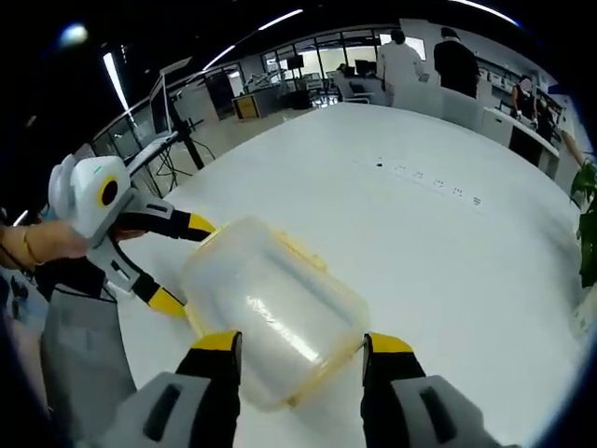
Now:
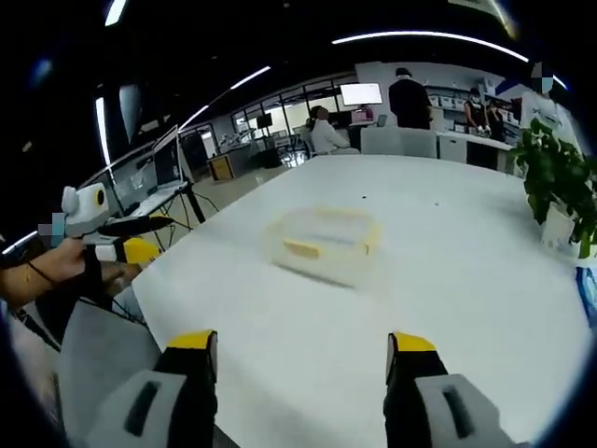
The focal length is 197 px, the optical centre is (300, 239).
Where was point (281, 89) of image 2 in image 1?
[315, 32]
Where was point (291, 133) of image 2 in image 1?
[324, 76]
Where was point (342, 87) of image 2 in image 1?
[382, 36]
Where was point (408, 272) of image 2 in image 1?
[401, 317]
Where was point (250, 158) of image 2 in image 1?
[279, 98]
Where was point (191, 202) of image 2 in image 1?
[189, 149]
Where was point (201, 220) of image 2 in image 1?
[200, 167]
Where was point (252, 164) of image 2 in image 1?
[280, 104]
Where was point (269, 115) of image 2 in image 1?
[300, 57]
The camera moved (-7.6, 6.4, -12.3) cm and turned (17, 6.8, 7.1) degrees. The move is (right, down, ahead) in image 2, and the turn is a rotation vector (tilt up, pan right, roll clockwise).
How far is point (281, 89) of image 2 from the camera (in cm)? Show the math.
In image 1: (315, 32)
Lens distortion: too large to triangulate
Depth: about 453.9 cm
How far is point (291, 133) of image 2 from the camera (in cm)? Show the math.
In image 1: (324, 76)
Lens distortion: too large to triangulate
Depth: about 510.0 cm
